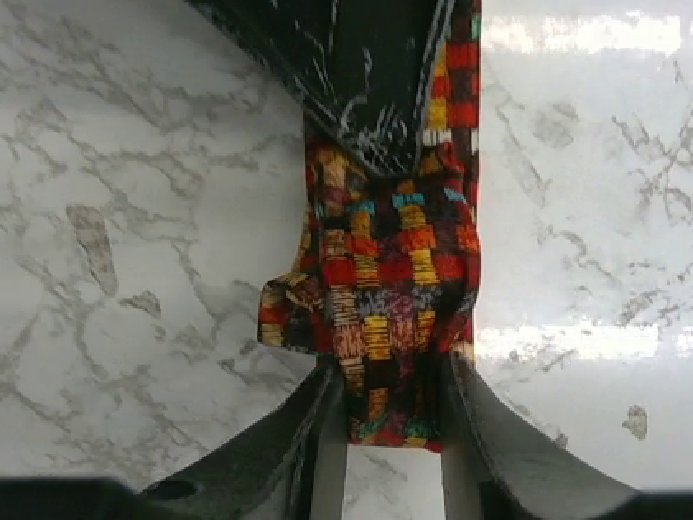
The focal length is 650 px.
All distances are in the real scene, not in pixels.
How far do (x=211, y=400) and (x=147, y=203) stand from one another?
0.195 feet

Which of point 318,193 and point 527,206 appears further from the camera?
point 527,206

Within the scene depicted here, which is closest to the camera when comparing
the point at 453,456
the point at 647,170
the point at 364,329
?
the point at 453,456

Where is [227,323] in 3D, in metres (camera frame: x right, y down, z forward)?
(-0.034, 0.018, 0.189)

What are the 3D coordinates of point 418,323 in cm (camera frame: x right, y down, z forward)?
(1.6, 1.4, 13.8)

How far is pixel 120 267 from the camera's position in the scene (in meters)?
0.19

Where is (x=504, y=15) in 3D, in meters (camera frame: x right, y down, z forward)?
(0.044, -0.068, 0.179)

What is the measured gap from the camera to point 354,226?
15.0cm

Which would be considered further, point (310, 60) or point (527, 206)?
point (527, 206)

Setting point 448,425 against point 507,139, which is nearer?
point 448,425

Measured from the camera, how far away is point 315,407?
10.7 centimetres

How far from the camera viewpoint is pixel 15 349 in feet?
0.63

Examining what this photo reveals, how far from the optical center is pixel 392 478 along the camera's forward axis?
19.3cm

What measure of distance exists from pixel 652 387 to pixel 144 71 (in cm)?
17.3

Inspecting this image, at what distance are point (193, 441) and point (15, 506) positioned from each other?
0.17 metres

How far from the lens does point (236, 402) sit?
0.628ft

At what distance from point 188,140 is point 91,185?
30 mm

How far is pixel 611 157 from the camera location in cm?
18.2

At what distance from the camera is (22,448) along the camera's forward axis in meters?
0.19

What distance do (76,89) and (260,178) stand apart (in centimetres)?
5.5

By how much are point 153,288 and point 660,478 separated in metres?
0.16

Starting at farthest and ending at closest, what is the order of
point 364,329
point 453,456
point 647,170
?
point 647,170 > point 364,329 > point 453,456

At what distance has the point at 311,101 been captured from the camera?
5.81 inches
